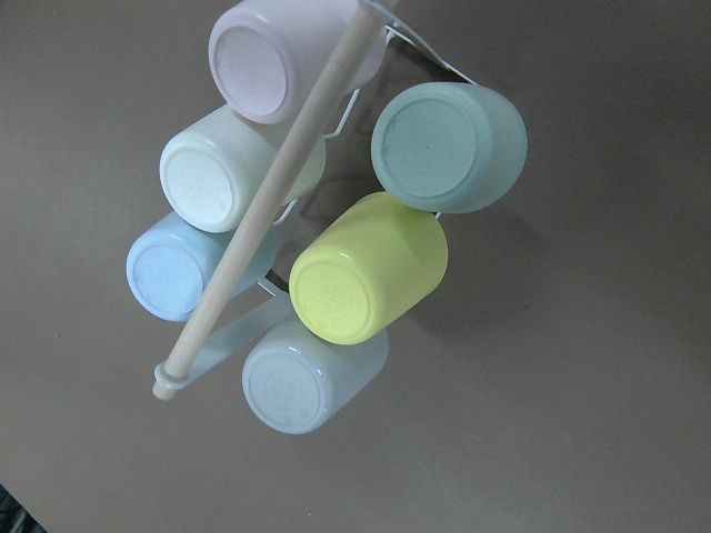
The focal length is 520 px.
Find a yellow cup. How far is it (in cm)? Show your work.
Position in the image: (379, 260)
Opposite edges: (332, 224), (403, 312)
Apparent size = sqrt((403 - 332)^2 + (312 - 224)^2) = 113 px
Real size ≈ 6.1 cm
Depth = focal length * real size / apparent size = 520 * 6.1 / 113 = 28.1 cm
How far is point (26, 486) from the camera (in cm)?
62.3
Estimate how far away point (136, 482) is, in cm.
56.2
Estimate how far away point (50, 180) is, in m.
0.510
